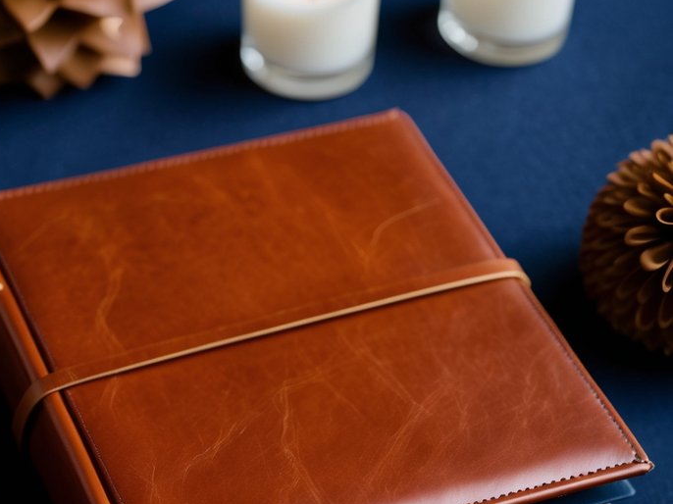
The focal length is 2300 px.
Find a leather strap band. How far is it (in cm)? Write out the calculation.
Pixel: (237, 337)
Edge pixels: (20, 402), (521, 266)
Size in the image = √((521 - 20)² + (402 - 266)²) = 519 px
Real size ≈ 17.8 cm
Distance = focal length × real size / size in the image = 2300 × 17.8 / 519 = 78.9 cm
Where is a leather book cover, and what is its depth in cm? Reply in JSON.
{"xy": [275, 369], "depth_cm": 78.8}
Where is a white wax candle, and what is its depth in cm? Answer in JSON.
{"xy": [311, 11], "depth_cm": 91.2}
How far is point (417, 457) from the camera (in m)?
0.77
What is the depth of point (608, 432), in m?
0.78
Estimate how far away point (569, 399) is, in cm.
78.5
